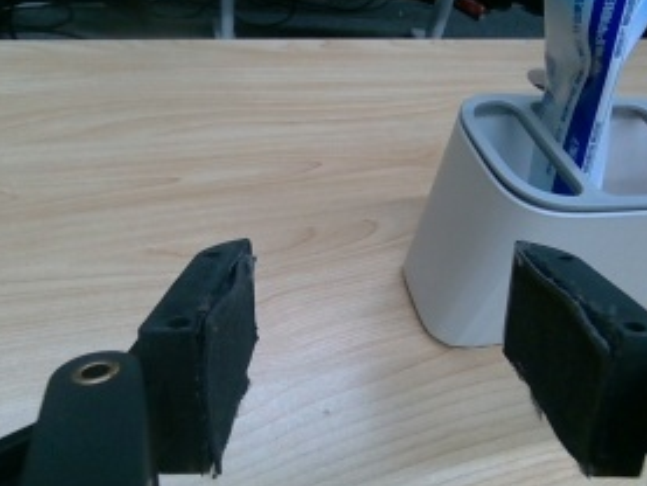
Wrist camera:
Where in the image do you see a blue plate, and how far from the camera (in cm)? I don't see a blue plate.
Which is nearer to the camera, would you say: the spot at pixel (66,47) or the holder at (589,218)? Looks like the holder at (589,218).
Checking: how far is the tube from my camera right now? Close to 19.2 centimetres.
